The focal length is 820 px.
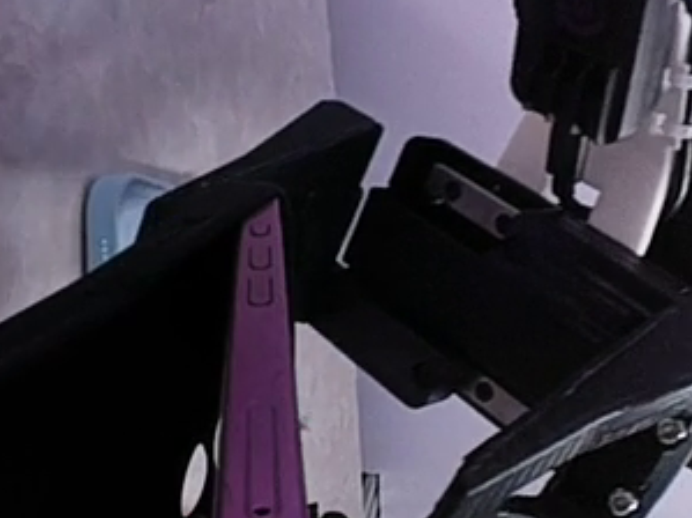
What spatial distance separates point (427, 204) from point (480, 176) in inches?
0.70

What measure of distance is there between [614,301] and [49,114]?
157 millimetres

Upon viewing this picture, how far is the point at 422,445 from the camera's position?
0.808 m

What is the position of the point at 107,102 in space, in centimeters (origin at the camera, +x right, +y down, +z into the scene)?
(-7.6, -4.9, 24.9)

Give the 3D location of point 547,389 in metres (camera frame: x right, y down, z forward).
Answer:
(0.053, 0.035, 0.209)

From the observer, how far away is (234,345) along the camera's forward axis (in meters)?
0.102

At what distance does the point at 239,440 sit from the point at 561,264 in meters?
0.138

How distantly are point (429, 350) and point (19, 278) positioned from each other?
0.366ft

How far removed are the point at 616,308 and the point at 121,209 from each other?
0.149m

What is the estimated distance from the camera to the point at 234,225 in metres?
0.139

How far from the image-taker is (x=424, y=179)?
9.65 inches

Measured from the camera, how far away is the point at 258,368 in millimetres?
97

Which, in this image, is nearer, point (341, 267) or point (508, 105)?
point (341, 267)

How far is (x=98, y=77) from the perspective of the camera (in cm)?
24.2

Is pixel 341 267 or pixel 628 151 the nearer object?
pixel 628 151

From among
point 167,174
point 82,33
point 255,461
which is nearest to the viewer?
point 255,461

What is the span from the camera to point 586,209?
222 mm

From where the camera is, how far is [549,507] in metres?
0.173

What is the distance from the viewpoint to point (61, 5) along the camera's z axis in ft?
0.717

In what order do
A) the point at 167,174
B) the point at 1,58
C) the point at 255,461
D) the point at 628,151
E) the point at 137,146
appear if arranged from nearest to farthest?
the point at 255,461 → the point at 1,58 → the point at 628,151 → the point at 137,146 → the point at 167,174

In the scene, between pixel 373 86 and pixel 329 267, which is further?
pixel 373 86

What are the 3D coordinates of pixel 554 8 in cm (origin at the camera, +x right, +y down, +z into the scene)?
(5.1, -5.8, 18.4)
